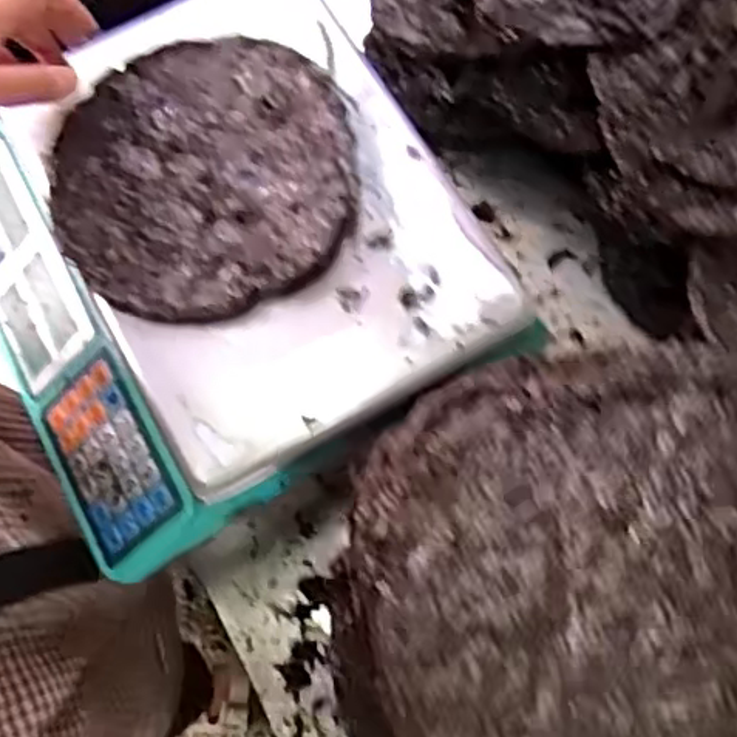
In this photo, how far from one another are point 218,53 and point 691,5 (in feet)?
1.178

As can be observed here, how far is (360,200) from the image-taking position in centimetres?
54.5

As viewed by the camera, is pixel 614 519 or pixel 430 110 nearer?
pixel 614 519

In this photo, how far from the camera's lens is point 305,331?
52.5 cm

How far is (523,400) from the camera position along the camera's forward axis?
1.212 feet

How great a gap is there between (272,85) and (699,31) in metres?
0.333

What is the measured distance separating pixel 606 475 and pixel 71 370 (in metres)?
0.369

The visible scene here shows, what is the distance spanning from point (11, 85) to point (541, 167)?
428 millimetres

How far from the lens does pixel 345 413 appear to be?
20.13 inches

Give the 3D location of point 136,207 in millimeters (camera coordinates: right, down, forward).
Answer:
(-144, -100, 541)

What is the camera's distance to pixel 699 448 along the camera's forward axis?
35.7 cm

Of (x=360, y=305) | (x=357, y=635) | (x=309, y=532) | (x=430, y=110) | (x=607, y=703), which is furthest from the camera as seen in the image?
(x=430, y=110)

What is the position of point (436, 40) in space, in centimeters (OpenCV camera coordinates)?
(5.6, -26.9, 71.6)

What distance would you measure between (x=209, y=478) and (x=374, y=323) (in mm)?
133

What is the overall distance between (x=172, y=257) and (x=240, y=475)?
5.47 inches

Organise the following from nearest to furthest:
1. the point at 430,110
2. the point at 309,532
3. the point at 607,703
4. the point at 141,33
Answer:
the point at 607,703 → the point at 141,33 → the point at 309,532 → the point at 430,110

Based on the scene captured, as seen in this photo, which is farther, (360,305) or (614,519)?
(360,305)

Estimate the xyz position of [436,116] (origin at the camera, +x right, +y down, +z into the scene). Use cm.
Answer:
(6.1, -22.6, 78.1)

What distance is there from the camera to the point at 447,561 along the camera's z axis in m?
0.345

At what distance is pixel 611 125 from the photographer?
0.658 m

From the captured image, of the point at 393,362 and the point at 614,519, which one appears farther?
the point at 393,362

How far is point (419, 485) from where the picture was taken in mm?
357

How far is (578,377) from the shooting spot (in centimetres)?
37.2
